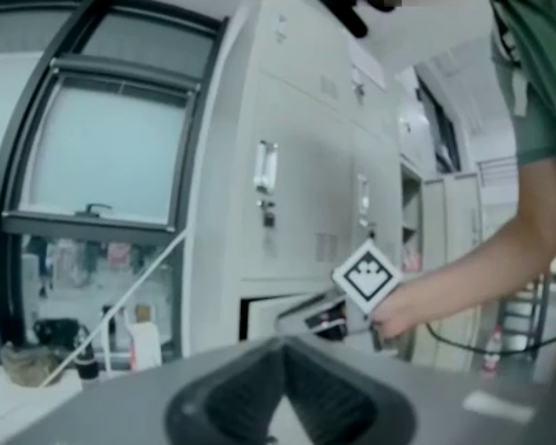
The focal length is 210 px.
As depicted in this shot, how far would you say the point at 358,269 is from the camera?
9.76 inches

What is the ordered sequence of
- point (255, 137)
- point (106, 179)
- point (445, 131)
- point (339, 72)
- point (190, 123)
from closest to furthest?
point (255, 137), point (339, 72), point (106, 179), point (190, 123), point (445, 131)

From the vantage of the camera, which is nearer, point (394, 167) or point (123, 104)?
point (394, 167)

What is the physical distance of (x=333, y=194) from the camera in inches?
19.08

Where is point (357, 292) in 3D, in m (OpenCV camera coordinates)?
(0.100, 0.088, 0.241)

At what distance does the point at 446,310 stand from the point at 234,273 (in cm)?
32.5

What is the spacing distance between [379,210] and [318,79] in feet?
1.348

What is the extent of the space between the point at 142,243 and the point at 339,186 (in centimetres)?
85.2

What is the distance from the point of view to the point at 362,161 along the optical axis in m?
0.562

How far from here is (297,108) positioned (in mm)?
454

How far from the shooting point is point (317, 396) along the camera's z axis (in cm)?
7.1

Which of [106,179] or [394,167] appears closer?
[394,167]

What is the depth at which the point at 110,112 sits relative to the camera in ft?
2.741

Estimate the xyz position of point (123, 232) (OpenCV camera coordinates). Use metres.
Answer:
(-0.685, 0.034, 0.798)

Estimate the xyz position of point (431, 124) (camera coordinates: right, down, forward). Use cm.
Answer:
(308.8, -204.0, 344.9)

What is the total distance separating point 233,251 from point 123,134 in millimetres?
1004

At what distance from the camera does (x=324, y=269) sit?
0.450m

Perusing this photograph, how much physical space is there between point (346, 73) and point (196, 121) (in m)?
0.749

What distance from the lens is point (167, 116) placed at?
98.4 cm

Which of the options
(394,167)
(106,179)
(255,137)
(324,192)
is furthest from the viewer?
(106,179)

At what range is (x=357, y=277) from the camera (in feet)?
0.806

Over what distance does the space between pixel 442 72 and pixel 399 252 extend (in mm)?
5401

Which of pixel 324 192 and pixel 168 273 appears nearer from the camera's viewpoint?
pixel 324 192
